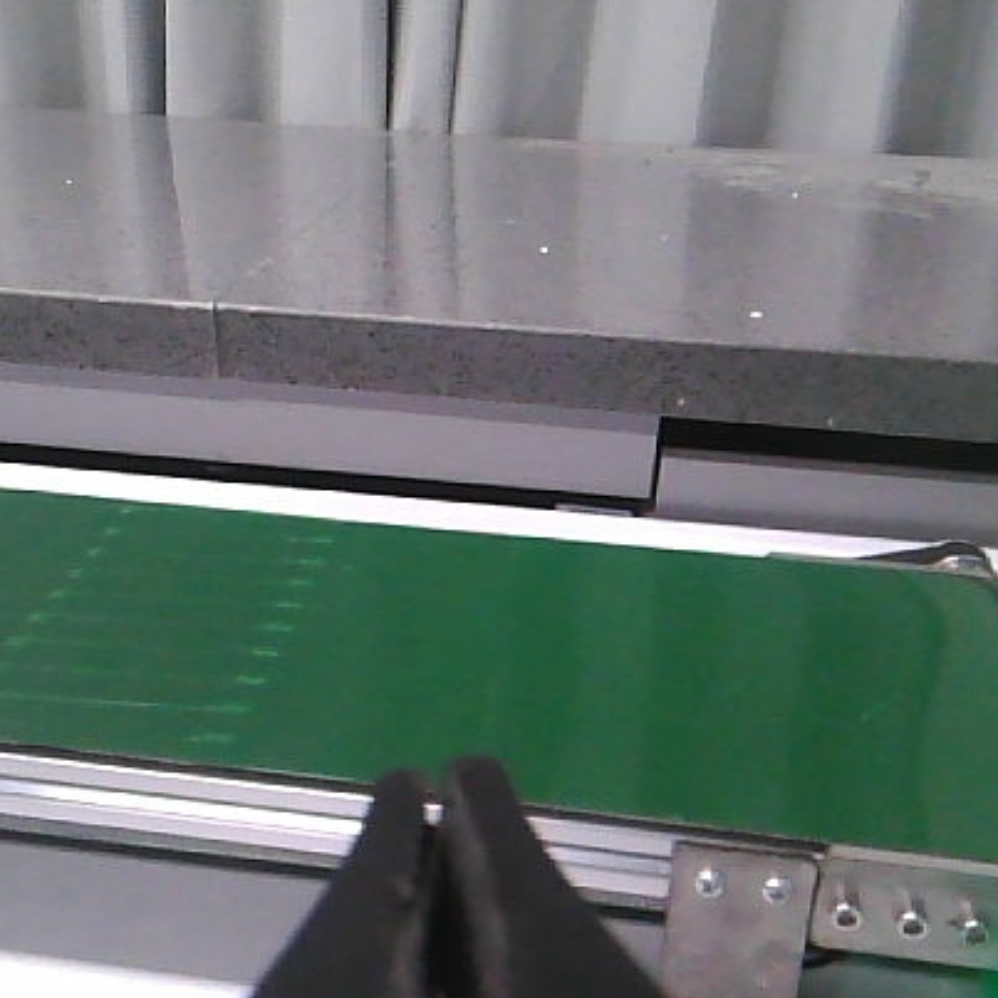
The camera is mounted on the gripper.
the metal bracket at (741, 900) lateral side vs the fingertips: Right
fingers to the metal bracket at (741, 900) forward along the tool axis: 6 in
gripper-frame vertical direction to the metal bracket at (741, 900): Down
